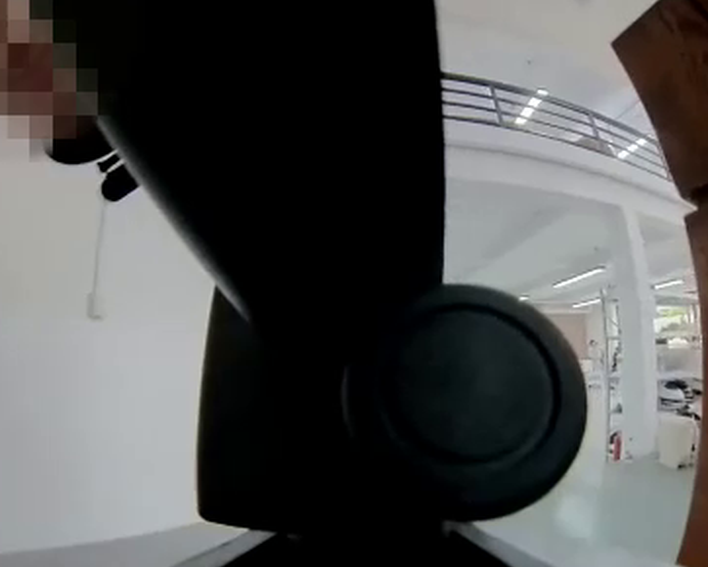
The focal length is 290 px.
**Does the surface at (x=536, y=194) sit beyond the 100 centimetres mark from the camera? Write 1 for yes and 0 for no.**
1

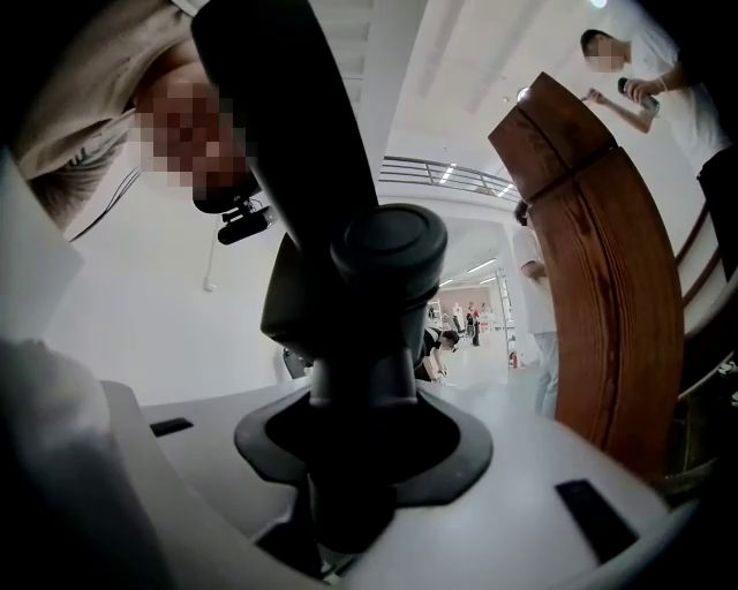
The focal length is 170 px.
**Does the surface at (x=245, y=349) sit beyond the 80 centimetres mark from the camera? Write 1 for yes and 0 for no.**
1

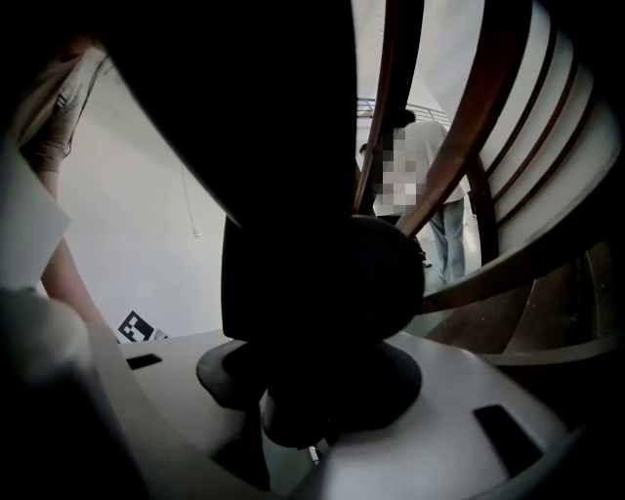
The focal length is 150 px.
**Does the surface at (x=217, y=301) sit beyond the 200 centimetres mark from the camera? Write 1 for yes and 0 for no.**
0

